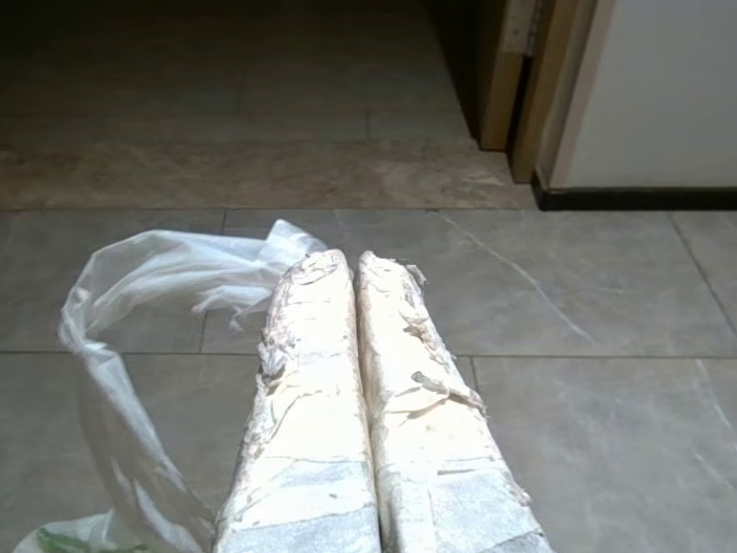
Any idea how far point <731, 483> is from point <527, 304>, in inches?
14.7 in
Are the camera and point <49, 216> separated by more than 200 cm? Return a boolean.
False
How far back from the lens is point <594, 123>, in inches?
47.3 in
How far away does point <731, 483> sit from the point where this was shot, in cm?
88.7 cm
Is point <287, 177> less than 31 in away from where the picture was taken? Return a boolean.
False
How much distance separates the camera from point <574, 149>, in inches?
48.5 in
